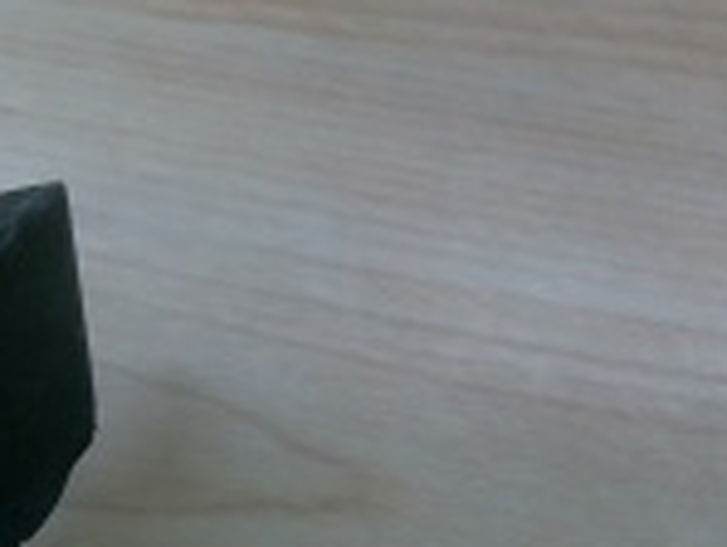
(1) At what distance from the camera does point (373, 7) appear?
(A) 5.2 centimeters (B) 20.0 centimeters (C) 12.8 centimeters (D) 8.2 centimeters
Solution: C
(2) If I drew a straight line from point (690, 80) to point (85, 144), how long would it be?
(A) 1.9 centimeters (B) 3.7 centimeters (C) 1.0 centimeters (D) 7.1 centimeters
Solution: D
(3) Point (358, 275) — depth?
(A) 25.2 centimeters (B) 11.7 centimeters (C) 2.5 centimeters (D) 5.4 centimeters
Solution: B
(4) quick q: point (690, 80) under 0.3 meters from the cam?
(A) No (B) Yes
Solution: B
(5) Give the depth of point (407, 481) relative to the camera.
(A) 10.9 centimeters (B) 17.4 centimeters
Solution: A
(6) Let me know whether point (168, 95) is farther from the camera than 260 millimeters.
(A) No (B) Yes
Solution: A
